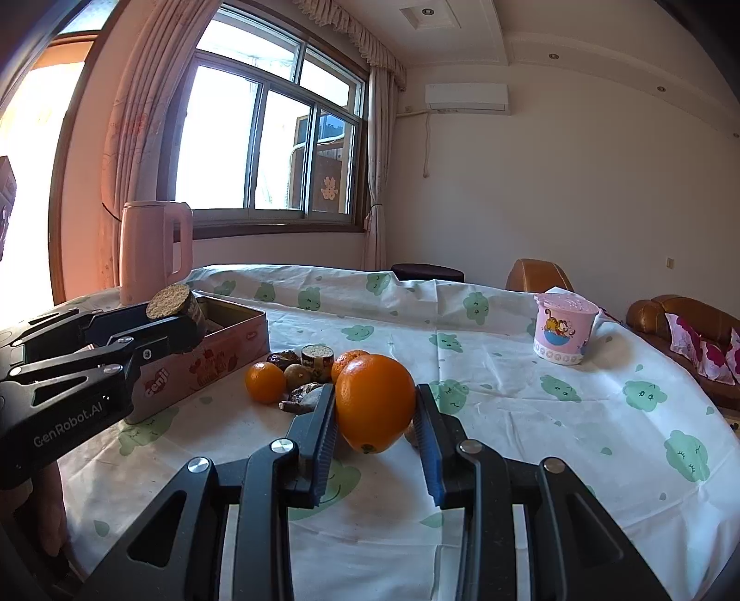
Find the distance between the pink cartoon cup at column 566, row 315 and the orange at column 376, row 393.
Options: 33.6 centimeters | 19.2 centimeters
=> 33.6 centimeters
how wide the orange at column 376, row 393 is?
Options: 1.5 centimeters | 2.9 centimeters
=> 2.9 centimeters
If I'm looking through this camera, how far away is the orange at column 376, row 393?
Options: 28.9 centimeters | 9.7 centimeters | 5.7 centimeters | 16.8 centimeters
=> 9.7 centimeters
